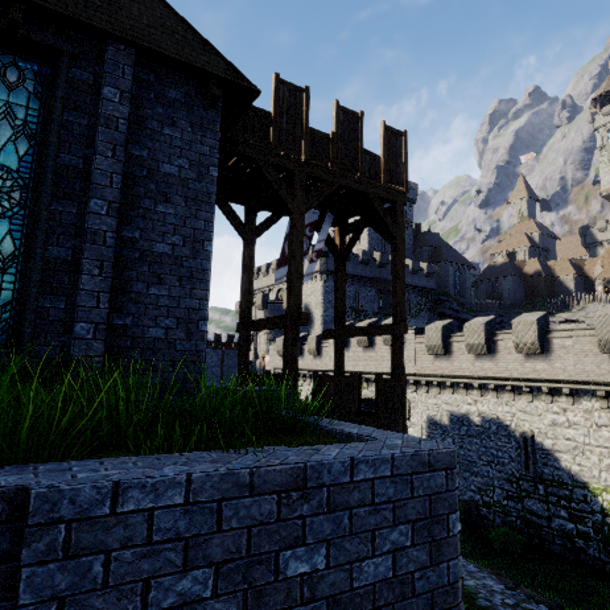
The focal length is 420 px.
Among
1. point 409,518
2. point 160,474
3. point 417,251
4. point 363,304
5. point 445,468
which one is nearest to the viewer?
point 160,474

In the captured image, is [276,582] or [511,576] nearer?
[276,582]

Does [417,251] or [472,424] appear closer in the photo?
[472,424]

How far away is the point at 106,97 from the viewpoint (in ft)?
21.8

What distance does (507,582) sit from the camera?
485 inches

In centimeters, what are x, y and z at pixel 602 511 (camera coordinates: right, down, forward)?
(1366, 949, 2055)

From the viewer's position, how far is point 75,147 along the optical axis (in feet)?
21.4

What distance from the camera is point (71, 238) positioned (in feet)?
20.9

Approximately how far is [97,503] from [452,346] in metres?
27.3

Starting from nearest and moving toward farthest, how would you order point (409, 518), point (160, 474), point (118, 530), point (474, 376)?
point (118, 530) → point (160, 474) → point (409, 518) → point (474, 376)

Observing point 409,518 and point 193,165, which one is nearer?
point 409,518

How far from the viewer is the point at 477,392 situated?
2621cm

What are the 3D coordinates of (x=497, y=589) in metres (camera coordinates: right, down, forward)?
(4.95, 7.36, 11.46)

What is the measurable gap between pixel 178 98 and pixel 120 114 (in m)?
1.46

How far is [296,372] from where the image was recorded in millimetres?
10865

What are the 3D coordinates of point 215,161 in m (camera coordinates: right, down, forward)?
(-1.76, -2.81, 8.09)

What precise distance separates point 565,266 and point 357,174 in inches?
2670

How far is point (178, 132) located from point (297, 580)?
7382 mm

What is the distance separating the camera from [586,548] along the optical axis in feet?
68.7

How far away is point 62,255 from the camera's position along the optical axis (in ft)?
20.5

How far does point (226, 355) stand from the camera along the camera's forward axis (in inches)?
2333

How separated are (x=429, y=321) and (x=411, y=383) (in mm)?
32555

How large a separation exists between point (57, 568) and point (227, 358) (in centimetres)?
5830
